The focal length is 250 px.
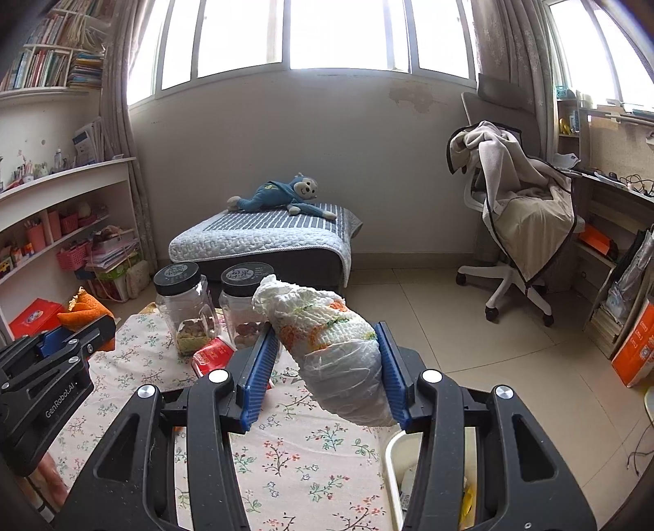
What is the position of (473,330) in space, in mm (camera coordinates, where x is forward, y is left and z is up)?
(858, -580, -252)

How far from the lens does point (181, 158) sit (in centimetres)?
110.1

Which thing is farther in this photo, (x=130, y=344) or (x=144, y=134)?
(x=144, y=134)

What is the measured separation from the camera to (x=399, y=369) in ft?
0.266

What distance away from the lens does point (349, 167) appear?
3.792 ft

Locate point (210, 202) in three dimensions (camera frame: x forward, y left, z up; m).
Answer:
(1.212, 0.619, 0.345)

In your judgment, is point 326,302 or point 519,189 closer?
point 326,302

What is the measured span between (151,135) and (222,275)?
50.27 inches

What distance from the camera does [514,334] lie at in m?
0.796

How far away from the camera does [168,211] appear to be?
1.221 m

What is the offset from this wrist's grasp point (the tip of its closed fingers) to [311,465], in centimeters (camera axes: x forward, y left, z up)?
(12.4, 2.1, -22.1)

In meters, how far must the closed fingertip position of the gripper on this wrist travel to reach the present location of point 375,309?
0.930

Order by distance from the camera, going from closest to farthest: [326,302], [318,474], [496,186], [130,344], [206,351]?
[326,302] → [318,474] → [206,351] → [130,344] → [496,186]

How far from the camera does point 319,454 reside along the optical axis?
26.9 cm

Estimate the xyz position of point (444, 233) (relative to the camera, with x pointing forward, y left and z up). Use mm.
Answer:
(1293, -656, 188)

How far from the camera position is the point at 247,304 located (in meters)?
0.384

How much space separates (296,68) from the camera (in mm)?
949

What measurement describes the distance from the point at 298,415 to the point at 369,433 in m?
0.109

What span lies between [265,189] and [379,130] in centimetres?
62.3

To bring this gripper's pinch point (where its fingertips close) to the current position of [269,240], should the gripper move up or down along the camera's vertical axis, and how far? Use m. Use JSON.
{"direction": "up", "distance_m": 0.109}

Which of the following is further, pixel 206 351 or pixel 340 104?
pixel 340 104

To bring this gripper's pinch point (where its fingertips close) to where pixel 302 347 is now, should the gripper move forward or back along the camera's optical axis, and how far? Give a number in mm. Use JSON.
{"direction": "back", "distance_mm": 29}

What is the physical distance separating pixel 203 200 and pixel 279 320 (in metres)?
1.327

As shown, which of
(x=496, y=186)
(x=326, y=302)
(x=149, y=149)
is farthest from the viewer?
(x=149, y=149)

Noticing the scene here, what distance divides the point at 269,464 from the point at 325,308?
0.960 ft

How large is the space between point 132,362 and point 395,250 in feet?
4.143

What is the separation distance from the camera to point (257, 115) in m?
1.037
